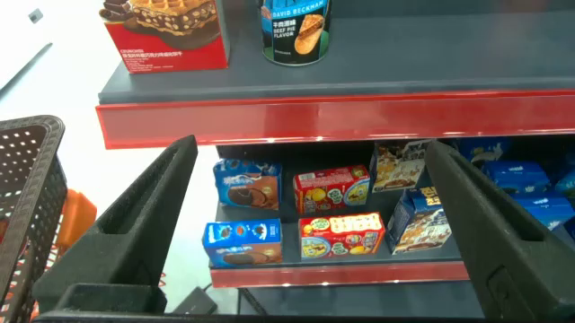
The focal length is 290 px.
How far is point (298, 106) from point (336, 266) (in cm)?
39.9

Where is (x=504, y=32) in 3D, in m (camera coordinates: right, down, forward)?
(0.228, -0.140, 0.304)

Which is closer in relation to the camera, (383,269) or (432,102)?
(432,102)

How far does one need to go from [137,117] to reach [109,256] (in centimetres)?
20.2

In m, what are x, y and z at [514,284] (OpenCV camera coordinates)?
(0.059, 0.031, 0.076)

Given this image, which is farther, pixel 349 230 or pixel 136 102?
pixel 349 230

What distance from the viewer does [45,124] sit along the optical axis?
0.312m

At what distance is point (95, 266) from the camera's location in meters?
0.069

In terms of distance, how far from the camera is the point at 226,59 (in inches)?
10.34

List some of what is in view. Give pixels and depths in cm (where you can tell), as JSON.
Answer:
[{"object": "black mesh cart", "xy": [27, 206]}, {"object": "biscuit boxes", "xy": [247, 242], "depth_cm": 49.2}]

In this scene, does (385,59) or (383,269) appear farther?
(383,269)

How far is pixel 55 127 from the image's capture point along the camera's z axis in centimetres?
30.5

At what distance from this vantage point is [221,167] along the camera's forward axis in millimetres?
589

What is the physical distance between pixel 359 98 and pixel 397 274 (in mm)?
452

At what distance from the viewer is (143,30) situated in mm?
232

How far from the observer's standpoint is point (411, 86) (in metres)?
0.247

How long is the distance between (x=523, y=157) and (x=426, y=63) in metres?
0.483

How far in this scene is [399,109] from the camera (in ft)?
0.803
